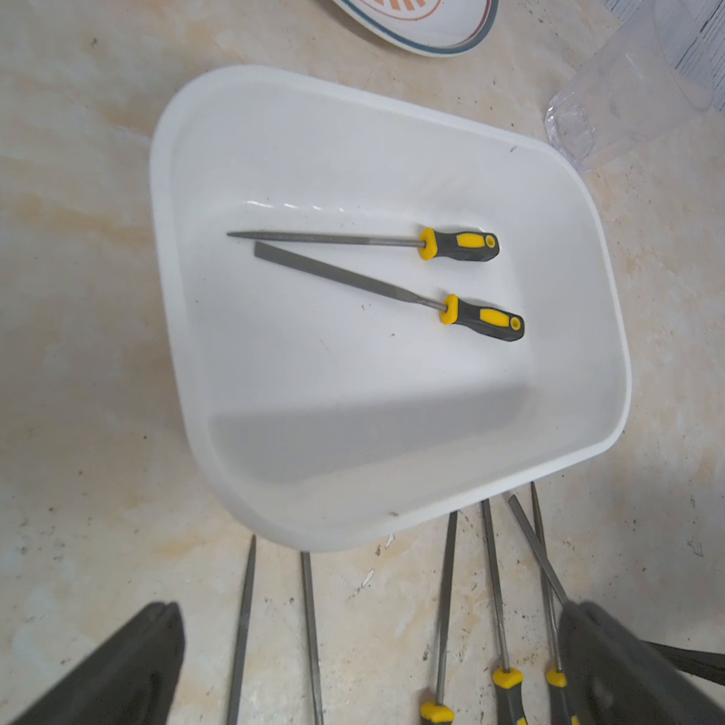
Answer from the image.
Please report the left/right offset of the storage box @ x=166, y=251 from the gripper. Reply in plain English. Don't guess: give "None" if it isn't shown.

For the storage box @ x=166, y=251: 2.1 inches to the left.

